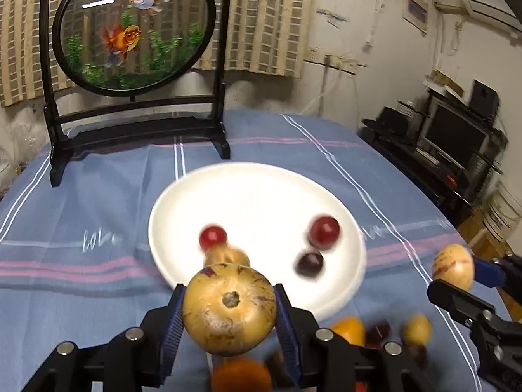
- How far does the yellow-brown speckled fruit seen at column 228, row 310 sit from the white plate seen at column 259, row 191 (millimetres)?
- 272 mm.
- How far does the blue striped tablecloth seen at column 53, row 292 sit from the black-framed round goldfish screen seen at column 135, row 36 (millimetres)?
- 419 mm.
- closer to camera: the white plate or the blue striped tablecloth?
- The blue striped tablecloth.
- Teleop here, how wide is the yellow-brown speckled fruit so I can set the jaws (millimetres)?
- 42 mm.
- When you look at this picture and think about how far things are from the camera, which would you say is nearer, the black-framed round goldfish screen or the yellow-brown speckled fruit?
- The yellow-brown speckled fruit.
